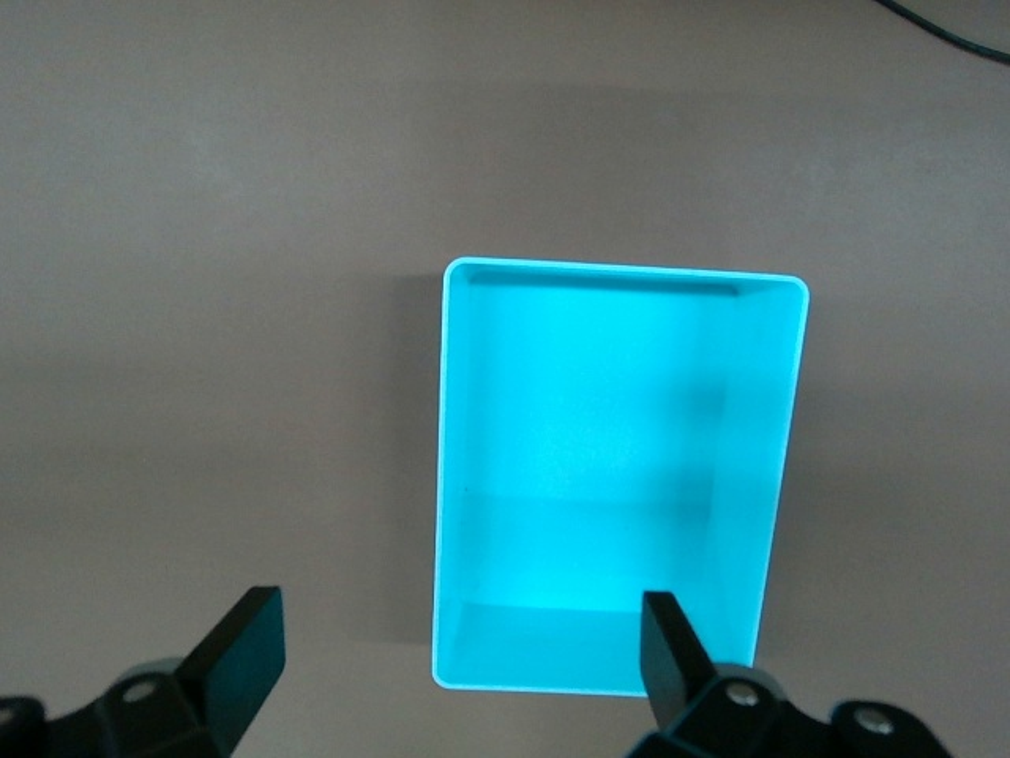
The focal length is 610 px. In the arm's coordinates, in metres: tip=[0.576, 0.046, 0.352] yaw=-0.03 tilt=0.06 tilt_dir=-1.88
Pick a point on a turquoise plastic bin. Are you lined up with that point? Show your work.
Turquoise plastic bin: pixel (616, 417)
Spot straight below the gripper: (498, 380)
Gap right in the picture ≈ 0.099 m
Gap up in the picture ≈ -0.034 m
Picture right, in the arm's axes = (cos(yaw), sin(yaw)) = (cos(-0.03), sin(-0.03)) = (1.000, -0.030)
Picture up, in the arm's axes = (-sin(yaw), cos(yaw)) = (0.030, 1.000)
Move = gap right × picture right + gap up × picture up = 0.099 × (1.000, -0.030) + (-0.034) × (0.030, 1.000) = (0.098, -0.037) m
New position = tip + move = (0.576, 0.046) + (0.098, -0.037) = (0.674, 0.009) m
Distance to move = √(0.098² + (-0.037)²) = 0.105 m
Lined up (within 0.02 m)? 0.105 ≥ 0.02, so no
